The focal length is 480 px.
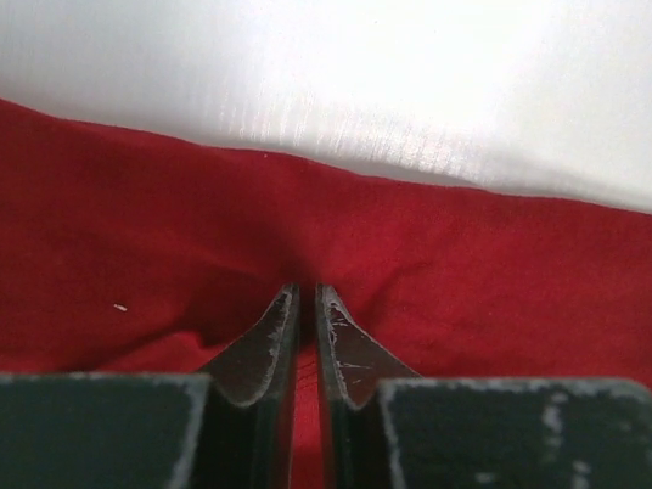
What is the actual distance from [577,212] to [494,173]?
3.4 cm

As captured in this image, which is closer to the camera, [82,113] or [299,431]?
[82,113]

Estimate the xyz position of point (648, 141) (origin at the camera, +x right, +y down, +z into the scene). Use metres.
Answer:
(0.113, -0.036, 0.166)

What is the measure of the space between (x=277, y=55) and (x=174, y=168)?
1.74 inches

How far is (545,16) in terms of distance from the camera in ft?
0.478

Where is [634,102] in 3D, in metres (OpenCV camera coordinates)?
(0.104, -0.048, 0.161)

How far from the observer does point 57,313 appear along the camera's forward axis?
5.43 inches

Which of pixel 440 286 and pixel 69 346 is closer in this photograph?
pixel 69 346

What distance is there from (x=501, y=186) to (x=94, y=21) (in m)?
0.135

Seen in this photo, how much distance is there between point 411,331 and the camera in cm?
16.6

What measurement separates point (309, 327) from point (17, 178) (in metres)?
0.095

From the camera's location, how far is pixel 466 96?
0.491 ft

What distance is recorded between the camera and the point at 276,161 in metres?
0.141

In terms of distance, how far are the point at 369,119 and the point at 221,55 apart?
4.8 cm

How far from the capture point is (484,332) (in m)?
0.173

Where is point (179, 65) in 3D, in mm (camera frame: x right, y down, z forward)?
(-42, -51, 132)

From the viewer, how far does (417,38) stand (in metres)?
0.141

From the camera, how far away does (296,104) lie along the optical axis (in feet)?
0.464

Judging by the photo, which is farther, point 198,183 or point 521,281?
point 521,281

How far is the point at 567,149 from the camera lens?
0.162m

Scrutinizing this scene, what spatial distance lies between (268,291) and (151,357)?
4.2cm
